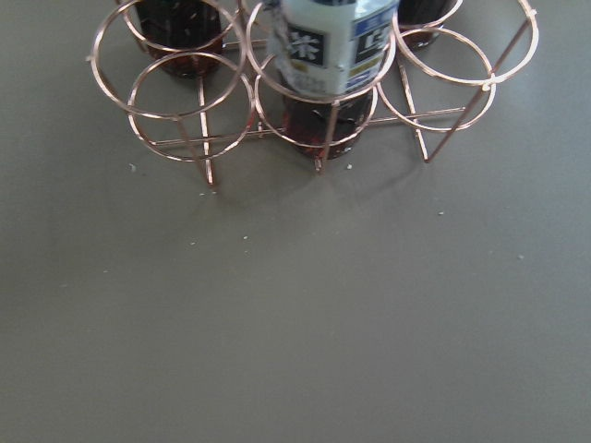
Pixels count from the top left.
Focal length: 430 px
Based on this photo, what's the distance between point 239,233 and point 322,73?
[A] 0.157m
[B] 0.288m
A
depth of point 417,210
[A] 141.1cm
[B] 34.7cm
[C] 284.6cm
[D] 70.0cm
B
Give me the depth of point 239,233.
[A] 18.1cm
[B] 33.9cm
B
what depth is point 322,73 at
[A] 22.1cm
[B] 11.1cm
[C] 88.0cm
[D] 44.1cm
A
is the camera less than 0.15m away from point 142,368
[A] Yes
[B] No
B
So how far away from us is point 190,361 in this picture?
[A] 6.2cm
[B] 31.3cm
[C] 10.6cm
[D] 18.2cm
B
